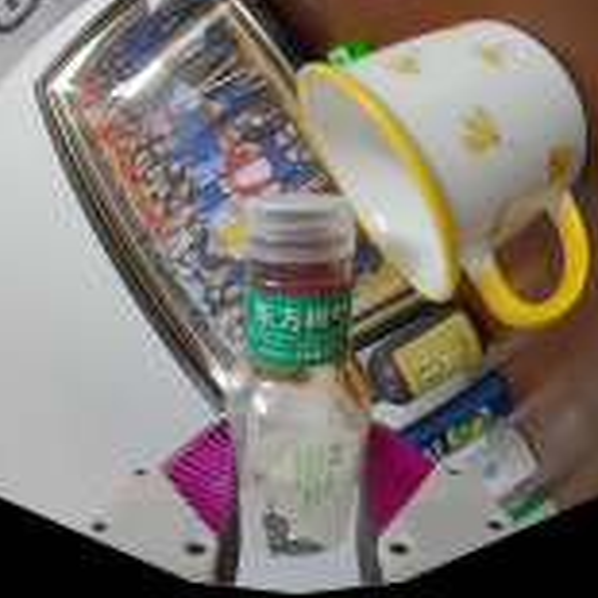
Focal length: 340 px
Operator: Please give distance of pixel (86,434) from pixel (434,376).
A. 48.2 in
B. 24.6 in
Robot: B. 24.6 in
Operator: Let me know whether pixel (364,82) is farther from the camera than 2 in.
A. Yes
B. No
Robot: A. Yes
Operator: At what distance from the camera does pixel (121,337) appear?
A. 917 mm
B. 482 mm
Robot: B. 482 mm
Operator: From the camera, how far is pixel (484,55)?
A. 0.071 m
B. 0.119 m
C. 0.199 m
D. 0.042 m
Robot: A. 0.071 m
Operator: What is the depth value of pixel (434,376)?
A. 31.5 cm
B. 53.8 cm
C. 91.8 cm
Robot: A. 31.5 cm
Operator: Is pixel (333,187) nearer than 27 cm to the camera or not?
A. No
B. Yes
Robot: A. No
